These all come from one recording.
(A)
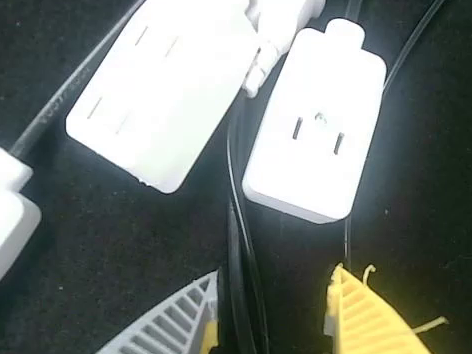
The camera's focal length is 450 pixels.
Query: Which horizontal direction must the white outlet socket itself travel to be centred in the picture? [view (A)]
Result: left
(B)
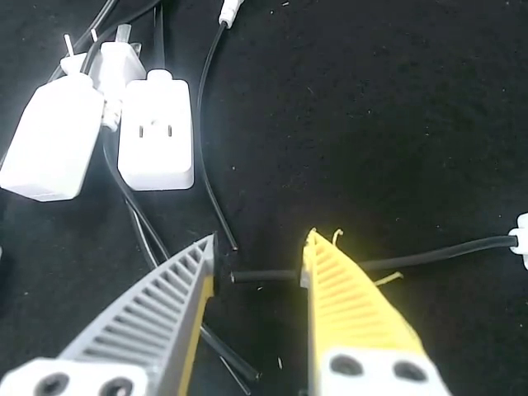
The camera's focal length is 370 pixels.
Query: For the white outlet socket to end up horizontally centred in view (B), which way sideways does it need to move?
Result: right
